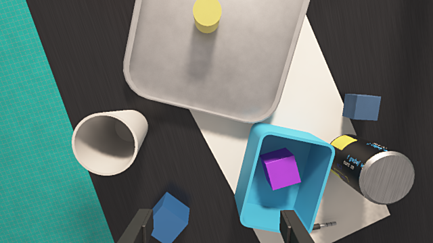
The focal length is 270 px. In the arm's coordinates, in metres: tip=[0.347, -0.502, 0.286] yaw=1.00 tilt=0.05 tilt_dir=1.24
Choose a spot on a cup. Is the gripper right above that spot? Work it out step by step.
Cup: pixel (109, 141)
Where the gripper would land: (208, 124)
Gap right in the image ≈ -0.149 m
Gap up in the image ≈ -0.020 m
Image right, in the arm's axes = (cos(yaw), sin(yaw)) = (cos(1.00), sin(1.00)) = (0.540, 0.841)
Image up, in the arm's axes = (-sin(yaw), cos(yaw)) = (-0.841, 0.540)
Move = gap right × image right + gap up × image up = -0.149 × (0.540, 0.841) + (-0.020) × (-0.841, 0.540) = (-0.064, -0.136) m
Target = tip + move = (0.347, -0.502) + (-0.064, -0.136) = (0.283, -0.638) m
Distance to move = √((-0.064)² + (-0.136)²) = 0.150 m
Lined up (within 0.02 m)? 0.150 ≥ 0.02, so no
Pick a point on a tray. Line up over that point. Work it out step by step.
Tray: pixel (216, 60)
Where the gripper would land: (208, 124)
Gap right in the image ≈ 0.010 m
Gap up in the image ≈ 0.101 m
Image right, in the arm's axes = (cos(yaw), sin(yaw)) = (cos(1.00), sin(1.00)) = (0.540, 0.841)
Image up, in the arm's axes = (-sin(yaw), cos(yaw)) = (-0.841, 0.540)
Move = gap right × image right + gap up × image up = 0.010 × (0.540, 0.841) + 0.101 × (-0.841, 0.540) = (-0.080, 0.063) m
Target = tip + move = (0.347, -0.502) + (-0.080, 0.063) = (0.267, -0.439) m
Distance to move = √((-0.080)² + 0.063²) = 0.102 m
Lined up to begin with (within 0.02 m)? 0.102 ≥ 0.02, so no
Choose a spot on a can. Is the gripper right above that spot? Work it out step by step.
Can: pixel (372, 168)
Where the gripper would land: (208, 124)
Gap right in the image ≈ 0.207 m
Gap up in the image ≈ -0.038 m
Image right, in the arm's axes = (cos(yaw), sin(yaw)) = (cos(1.00), sin(1.00)) = (0.540, 0.841)
Image up, in the arm's axes = (-sin(yaw), cos(yaw)) = (-0.841, 0.540)
Move = gap right × image right + gap up × image up = 0.207 × (0.540, 0.841) + (-0.038) × (-0.841, 0.540) = (0.144, 0.154) m
Target = tip + move = (0.347, -0.502) + (0.144, 0.154) = (0.491, -0.348) m
Distance to move = √(0.144² + 0.154²) = 0.211 m
Lined up (within 0.02 m)? 0.211 ≥ 0.02, so no
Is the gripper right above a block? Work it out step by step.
Block: pixel (169, 219)
Where the gripper would land: (208, 124)
Gap right in the image ≈ -0.061 m
Gap up in the image ≈ -0.139 m
Image right, in the arm's axes = (cos(yaw), sin(yaw)) = (cos(1.00), sin(1.00)) = (0.540, 0.841)
Image up, in the arm's axes = (-sin(yaw), cos(yaw)) = (-0.841, 0.540)
Move = gap right × image right + gap up × image up = -0.061 × (0.540, 0.841) + (-0.139) × (-0.841, 0.540) = (0.084, -0.126) m
Target = tip + move = (0.347, -0.502) + (0.084, -0.126) = (0.431, -0.628) m
Distance to move = √(0.084² + (-0.126)²) = 0.151 m
Lined up (within 0.02 m)? 0.151 ≥ 0.02, so no
